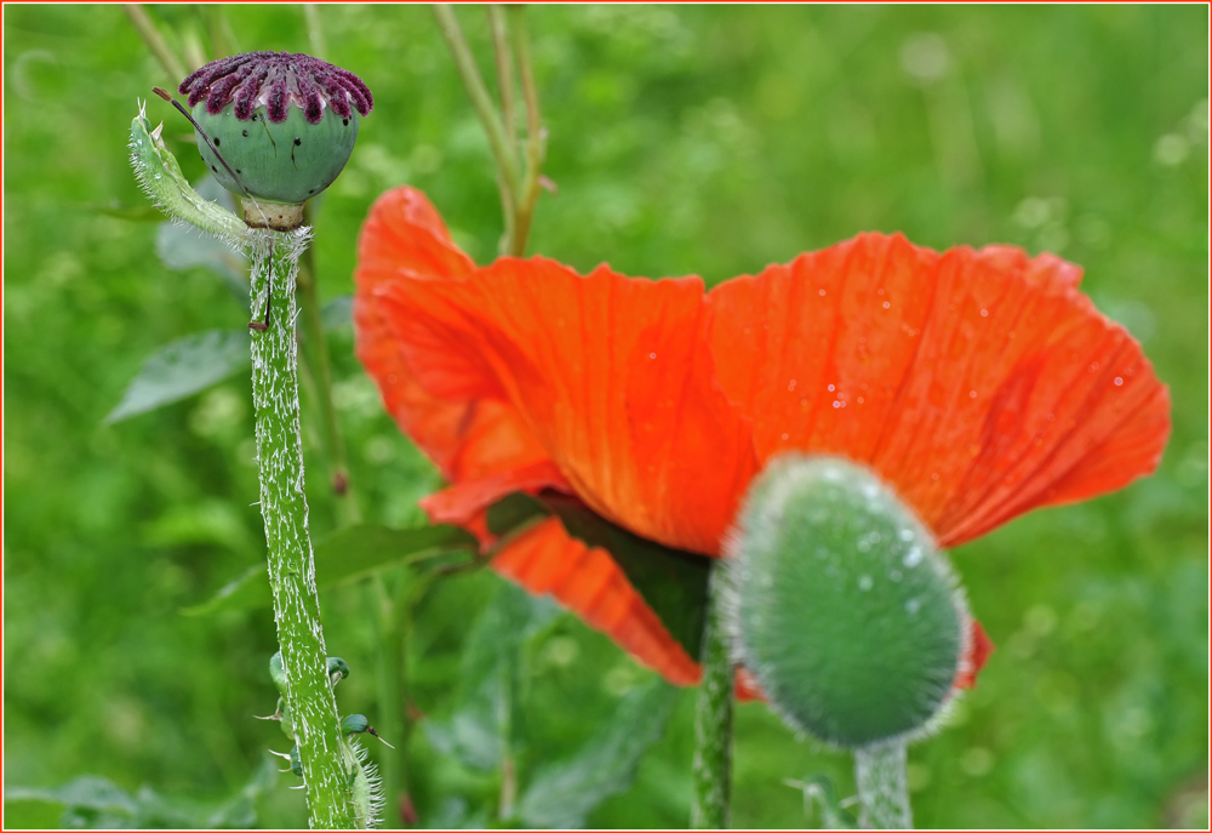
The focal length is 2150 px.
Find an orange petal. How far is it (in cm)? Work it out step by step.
Location: (942, 376)
Opposite edges: (713, 321), (1167, 431)
Size in pixels = sqrt((1167 - 713)^2 + (431 - 321)^2) = 467 px
True size ≈ 6.5 cm
Depth = focal length * true size / size in pixels = 2150 * 6.5 / 467 = 29.9 cm
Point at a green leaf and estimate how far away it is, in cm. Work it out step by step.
Location: (343, 560)
Opposite edges: (181, 611), (474, 536)
Size in pixels = sqrt((474 - 181)^2 + (611 - 536)^2) = 302 px
True size ≈ 4.7 cm
Depth = focal length * true size / size in pixels = 2150 * 4.7 / 302 = 33.5 cm
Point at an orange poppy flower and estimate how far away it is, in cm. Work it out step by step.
Location: (742, 393)
Opposite edges: (366, 369), (1166, 399)
Size in pixels = sqrt((1166 - 366)^2 + (399 - 369)^2) = 801 px
True size ≈ 11.1 cm
Depth = focal length * true size / size in pixels = 2150 * 11.1 / 801 = 29.8 cm
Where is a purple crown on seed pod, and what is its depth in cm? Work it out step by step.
Location: (278, 86)
Opposite edges: (183, 81), (370, 91)
Size in pixels = sqrt((370 - 183)^2 + (91 - 81)^2) = 187 px
True size ≈ 1.9 cm
Depth = focal length * true size / size in pixels = 2150 * 1.9 / 187 = 21.8 cm
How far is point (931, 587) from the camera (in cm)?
23.5
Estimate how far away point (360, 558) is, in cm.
33.0
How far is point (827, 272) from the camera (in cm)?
29.9
